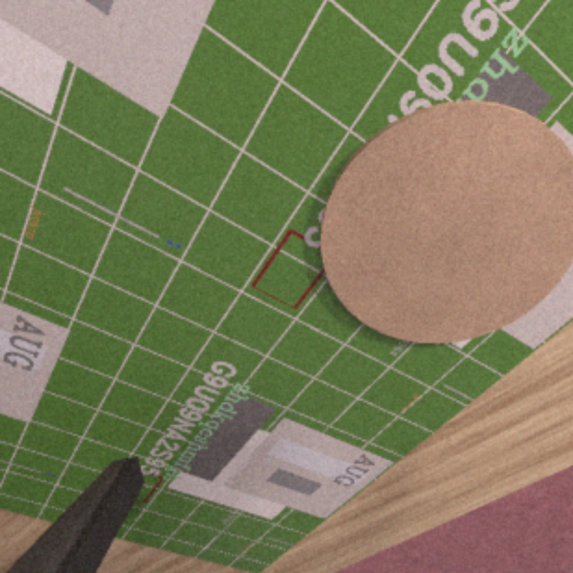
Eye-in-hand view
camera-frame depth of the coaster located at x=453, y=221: 166 millimetres
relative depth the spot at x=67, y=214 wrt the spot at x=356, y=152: 24 millimetres
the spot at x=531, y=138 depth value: 148 millimetres
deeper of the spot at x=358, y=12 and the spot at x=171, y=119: the spot at x=171, y=119
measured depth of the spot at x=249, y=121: 159 millimetres
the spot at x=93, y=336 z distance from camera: 215 millimetres
